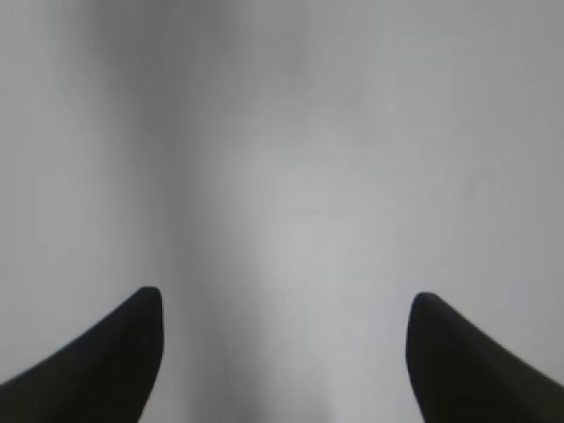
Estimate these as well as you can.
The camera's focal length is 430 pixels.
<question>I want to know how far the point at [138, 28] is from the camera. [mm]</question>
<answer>278 millimeters.</answer>
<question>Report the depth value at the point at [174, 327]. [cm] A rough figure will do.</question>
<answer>I'd estimate 32 centimeters.</answer>
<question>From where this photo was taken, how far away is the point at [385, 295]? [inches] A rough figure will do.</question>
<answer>It's about 12 inches away.</answer>
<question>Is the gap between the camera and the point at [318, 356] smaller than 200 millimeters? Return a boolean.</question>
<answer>false</answer>
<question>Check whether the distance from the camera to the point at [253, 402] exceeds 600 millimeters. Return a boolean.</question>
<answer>false</answer>
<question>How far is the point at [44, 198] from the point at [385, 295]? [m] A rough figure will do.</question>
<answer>Approximately 0.25 meters.</answer>
